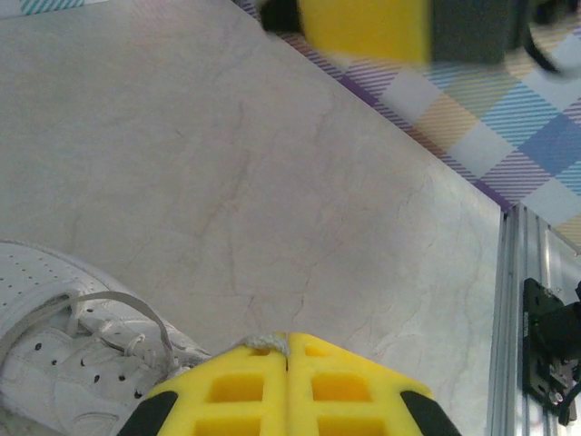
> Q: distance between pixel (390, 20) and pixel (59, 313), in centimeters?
22.5 cm
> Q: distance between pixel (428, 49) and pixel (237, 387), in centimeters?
10.8 cm
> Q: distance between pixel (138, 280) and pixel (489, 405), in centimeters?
39.3 cm
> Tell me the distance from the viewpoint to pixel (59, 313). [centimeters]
20.7 cm
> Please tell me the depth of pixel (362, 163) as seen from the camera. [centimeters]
55.3 cm
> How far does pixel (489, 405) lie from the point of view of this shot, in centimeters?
38.9 cm
